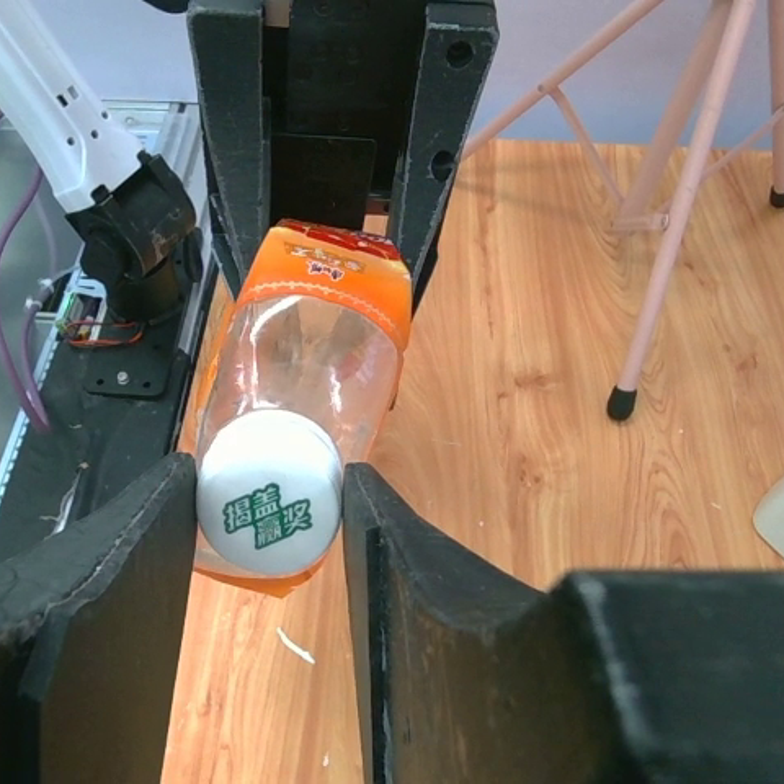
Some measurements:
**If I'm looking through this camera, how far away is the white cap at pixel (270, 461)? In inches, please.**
5.6

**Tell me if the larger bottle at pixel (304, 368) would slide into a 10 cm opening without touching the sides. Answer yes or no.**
Yes.

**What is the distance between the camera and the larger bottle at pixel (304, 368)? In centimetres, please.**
16.9

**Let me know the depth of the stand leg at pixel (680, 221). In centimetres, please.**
48.5

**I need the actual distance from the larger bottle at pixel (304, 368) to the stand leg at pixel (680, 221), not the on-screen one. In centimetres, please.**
42.8

